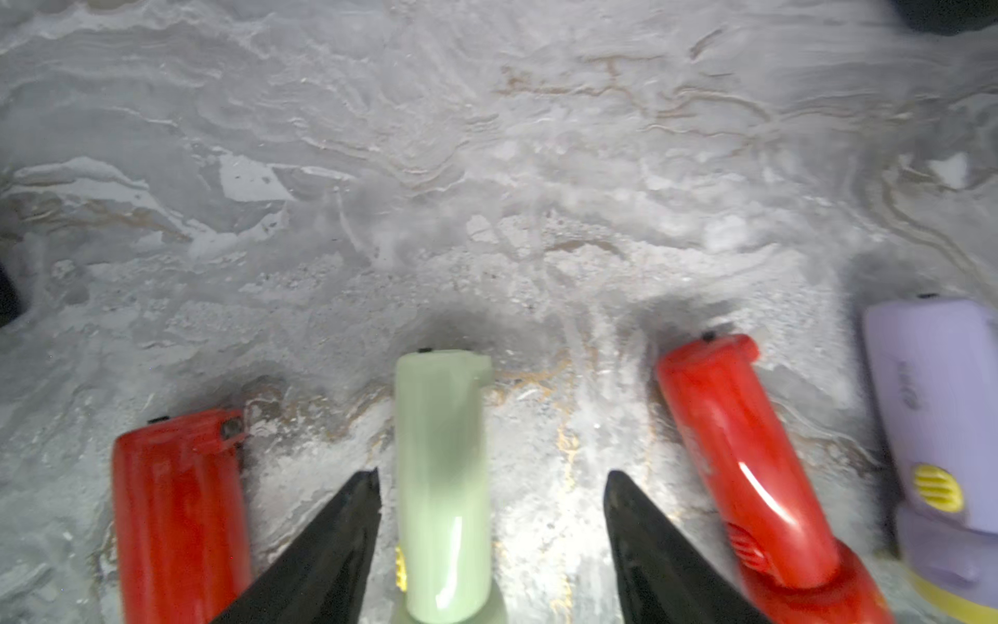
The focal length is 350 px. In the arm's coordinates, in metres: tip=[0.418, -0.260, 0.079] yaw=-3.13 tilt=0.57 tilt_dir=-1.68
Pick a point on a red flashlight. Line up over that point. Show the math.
Red flashlight: pixel (809, 581)
Where the gripper would land: (484, 441)
Error right in the picture ≈ 0.122 m
Error up in the picture ≈ -0.048 m
Picture right, in the arm's axes = (cos(yaw), sin(yaw)) = (cos(-3.13), sin(-3.13)) = (-1.000, -0.012)
Picture up, in the arm's axes = (-sin(yaw), cos(yaw)) = (0.012, -1.000)
Move = error right × picture right + error up × picture up = 0.122 × (-1.000, -0.012) + (-0.048) × (0.012, -1.000) = (-0.123, 0.047) m
Target = tip + move = (0.418, -0.260) + (-0.123, 0.047) = (0.295, -0.213) m
Distance to move = √((-0.123)² + 0.047²) = 0.132 m
Already lined up (within 0.02 m)? 0.132 ≥ 0.02, so no
